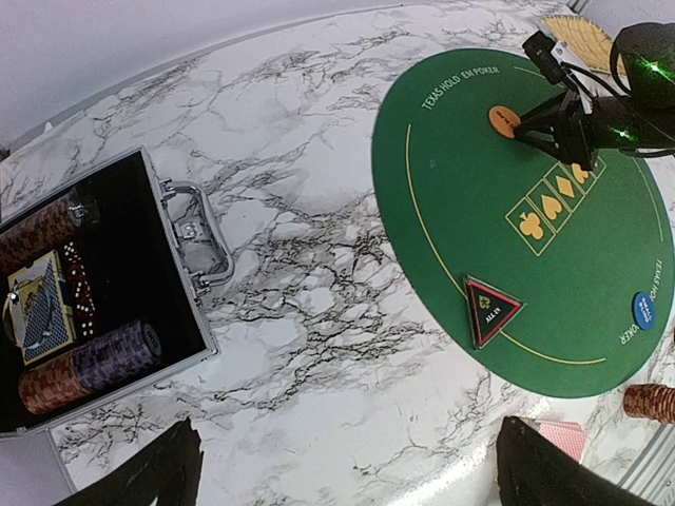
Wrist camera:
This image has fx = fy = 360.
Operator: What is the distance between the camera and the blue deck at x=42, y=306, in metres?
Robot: 0.234
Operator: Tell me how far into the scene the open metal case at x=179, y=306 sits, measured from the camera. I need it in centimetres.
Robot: 25.3
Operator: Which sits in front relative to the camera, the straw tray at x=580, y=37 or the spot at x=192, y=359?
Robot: spot at x=192, y=359
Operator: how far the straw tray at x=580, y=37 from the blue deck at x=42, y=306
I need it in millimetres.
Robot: 906
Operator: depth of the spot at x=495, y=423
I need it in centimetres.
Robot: 28.3
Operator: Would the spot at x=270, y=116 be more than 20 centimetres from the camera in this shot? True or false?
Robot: true
